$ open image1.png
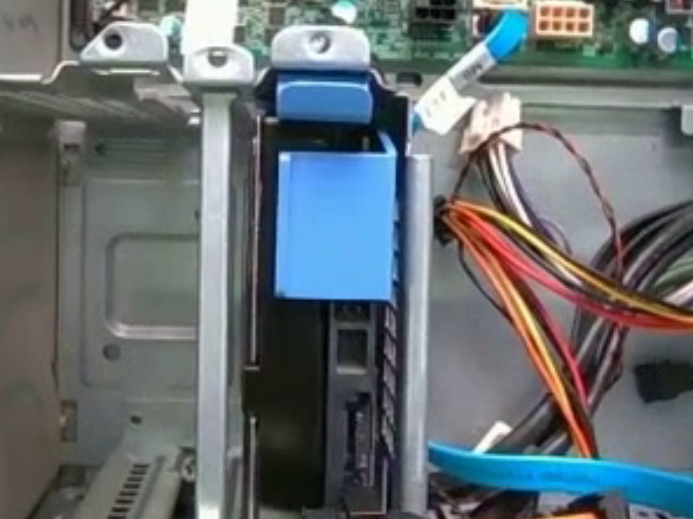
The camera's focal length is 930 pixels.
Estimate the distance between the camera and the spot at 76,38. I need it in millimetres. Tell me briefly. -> Roughly 294 millimeters from the viewpoint.
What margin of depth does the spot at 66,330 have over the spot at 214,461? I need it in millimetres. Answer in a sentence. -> The spot at 66,330 is 146 millimeters farther back.
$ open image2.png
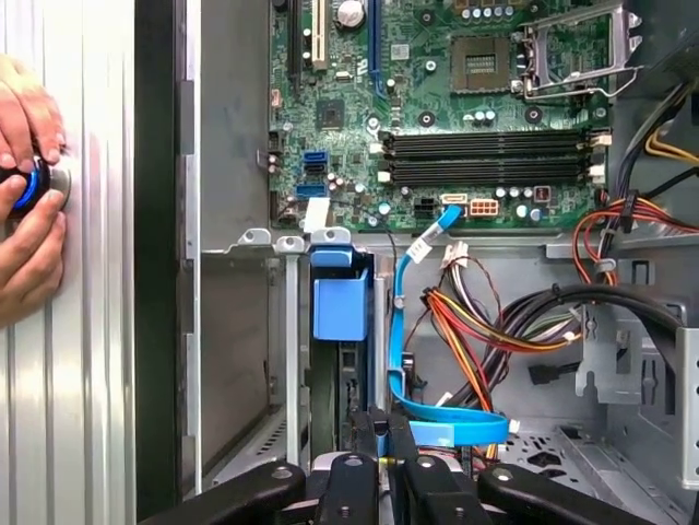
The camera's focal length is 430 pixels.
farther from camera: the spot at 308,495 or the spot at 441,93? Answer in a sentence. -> That would be the spot at 441,93.
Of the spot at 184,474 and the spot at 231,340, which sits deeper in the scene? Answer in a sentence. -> The spot at 231,340 is more distant.
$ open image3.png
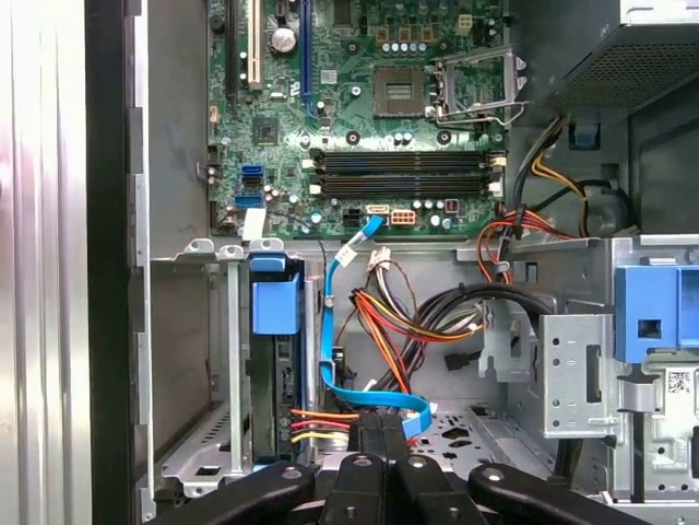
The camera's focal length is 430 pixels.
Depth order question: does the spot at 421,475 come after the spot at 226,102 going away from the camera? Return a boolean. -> False
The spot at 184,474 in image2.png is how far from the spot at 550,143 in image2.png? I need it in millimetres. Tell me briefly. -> Somewhere around 299 millimeters.
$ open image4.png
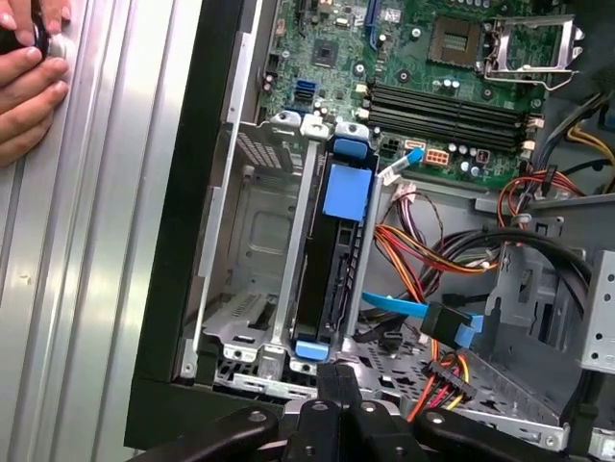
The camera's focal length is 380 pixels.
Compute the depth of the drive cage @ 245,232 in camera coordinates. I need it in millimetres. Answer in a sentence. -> The camera is 353 millimeters from the drive cage @ 245,232.
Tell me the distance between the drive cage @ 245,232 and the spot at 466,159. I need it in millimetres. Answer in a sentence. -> They're about 209 millimeters apart.
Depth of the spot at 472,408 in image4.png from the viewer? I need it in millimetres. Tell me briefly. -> Around 196 millimeters.
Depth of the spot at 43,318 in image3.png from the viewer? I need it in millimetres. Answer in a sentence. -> I'd say 378 millimeters.
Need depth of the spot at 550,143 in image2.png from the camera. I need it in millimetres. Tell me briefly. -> Estimated at 301 millimeters.
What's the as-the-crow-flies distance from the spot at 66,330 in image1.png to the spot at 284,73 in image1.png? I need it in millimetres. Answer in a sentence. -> I'd say 186 millimeters.
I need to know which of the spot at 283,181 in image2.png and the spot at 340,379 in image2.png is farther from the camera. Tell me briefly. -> The spot at 283,181 in image2.png, by depth.
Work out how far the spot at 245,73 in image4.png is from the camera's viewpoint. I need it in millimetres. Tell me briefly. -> Roughly 186 millimeters from the viewpoint.
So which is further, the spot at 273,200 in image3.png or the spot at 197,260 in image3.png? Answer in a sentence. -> It would be the spot at 273,200 in image3.png.
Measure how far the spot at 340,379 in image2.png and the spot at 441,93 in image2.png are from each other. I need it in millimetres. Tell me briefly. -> About 230 millimeters, straight-line.
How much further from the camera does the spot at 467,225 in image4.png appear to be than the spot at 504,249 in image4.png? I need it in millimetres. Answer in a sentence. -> Depth difference is 54 millimeters.
